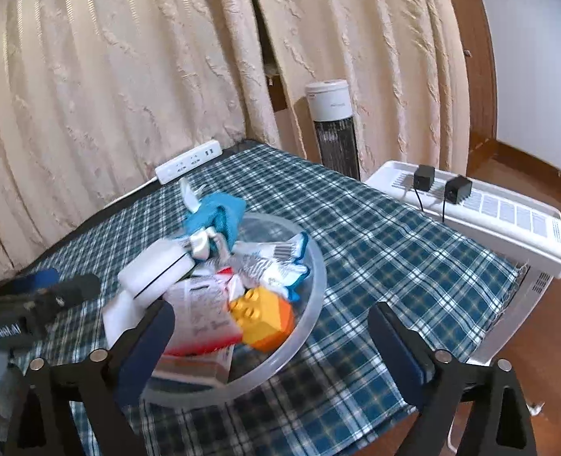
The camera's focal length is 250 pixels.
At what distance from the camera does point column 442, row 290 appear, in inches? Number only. 6.9
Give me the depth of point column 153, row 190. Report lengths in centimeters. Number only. 57.9
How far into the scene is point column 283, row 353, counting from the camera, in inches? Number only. 5.8
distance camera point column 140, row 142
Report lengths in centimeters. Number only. 55.3
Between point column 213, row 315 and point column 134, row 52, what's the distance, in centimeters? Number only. 64.1
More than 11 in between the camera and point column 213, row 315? no
